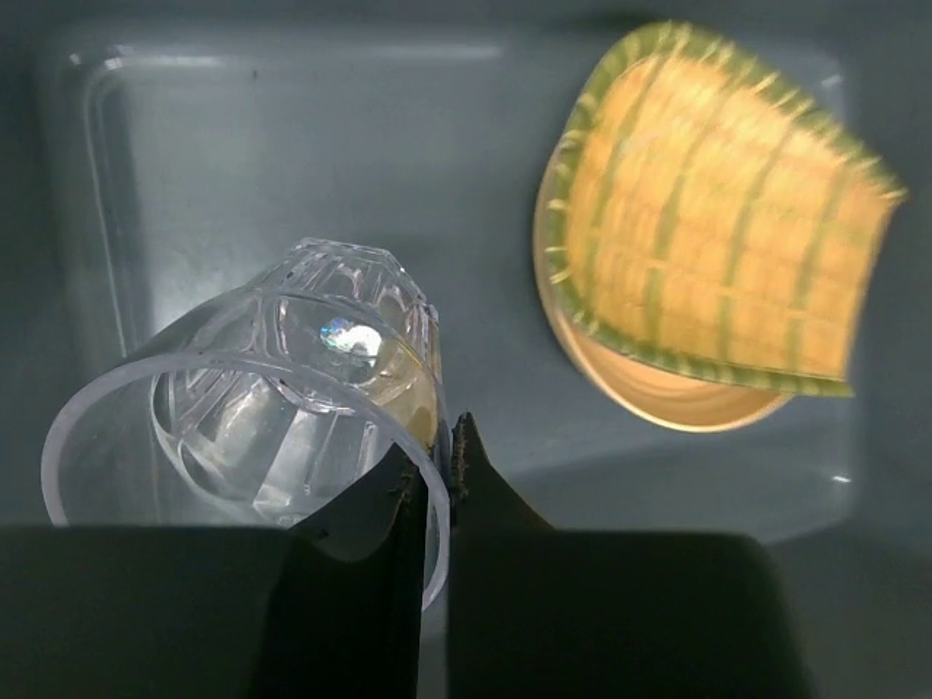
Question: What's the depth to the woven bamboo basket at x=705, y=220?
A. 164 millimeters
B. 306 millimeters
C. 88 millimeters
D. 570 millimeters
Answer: B. 306 millimeters

